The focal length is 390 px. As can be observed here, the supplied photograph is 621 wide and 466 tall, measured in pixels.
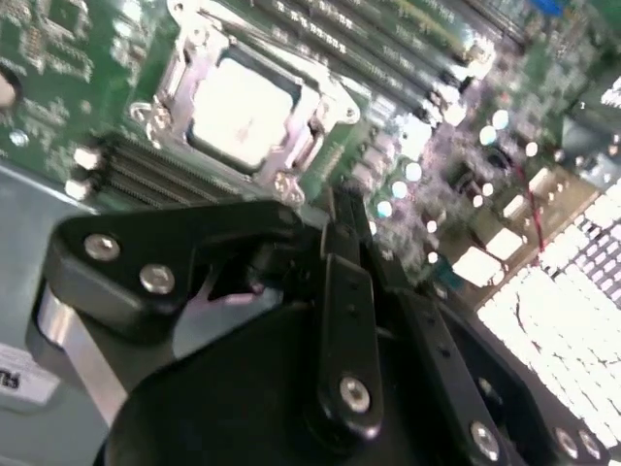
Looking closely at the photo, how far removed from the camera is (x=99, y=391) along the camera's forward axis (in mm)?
68

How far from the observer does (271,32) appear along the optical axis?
17.7 centimetres

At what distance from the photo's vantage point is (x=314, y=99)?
0.616 feet

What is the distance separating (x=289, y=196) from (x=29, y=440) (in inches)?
6.03

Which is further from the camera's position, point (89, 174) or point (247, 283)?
point (89, 174)

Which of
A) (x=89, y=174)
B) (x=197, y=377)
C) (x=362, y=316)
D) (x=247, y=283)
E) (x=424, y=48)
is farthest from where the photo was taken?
(x=89, y=174)

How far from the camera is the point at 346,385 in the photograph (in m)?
0.064

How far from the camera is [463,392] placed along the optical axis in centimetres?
7.4

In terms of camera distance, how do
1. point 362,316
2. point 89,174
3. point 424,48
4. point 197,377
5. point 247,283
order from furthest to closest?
point 89,174 → point 424,48 → point 247,283 → point 362,316 → point 197,377

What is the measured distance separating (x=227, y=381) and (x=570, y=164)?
0.211 metres

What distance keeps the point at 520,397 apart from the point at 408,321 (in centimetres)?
3.0

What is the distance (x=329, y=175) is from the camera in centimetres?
21.5

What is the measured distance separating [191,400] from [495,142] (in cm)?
20.1

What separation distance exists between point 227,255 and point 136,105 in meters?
0.139

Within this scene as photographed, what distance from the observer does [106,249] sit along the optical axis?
72 mm

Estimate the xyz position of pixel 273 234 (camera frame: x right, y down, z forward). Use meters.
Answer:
(-0.010, 0.001, 0.105)

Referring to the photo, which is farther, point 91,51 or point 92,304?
point 91,51

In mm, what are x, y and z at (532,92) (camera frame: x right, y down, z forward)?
(113, -70, 192)

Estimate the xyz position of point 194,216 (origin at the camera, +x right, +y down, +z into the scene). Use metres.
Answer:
(-0.028, -0.004, 0.094)

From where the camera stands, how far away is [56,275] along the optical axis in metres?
0.069

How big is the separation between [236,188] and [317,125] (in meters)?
0.059

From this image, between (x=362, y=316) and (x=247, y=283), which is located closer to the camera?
(x=362, y=316)

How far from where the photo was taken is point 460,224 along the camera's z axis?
0.229 metres
